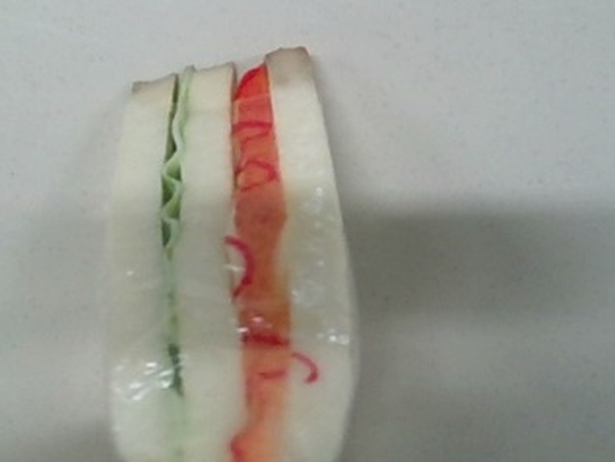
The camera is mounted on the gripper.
distance camera to the sandwich at (229, 371) (millimetres): 135
the spot at (365, 276) z-depth (millimetres): 207
depth at the spot at (319, 68) (millimetres): 197
true distance the spot at (319, 68) to the spot at (365, 276) (millimetres): 57
distance between the sandwich at (229, 371) and the spot at (72, 179) (millimetres): 89
depth at the spot at (363, 150) (millimetres): 201
the spot at (72, 179) camera range (millimetres): 199
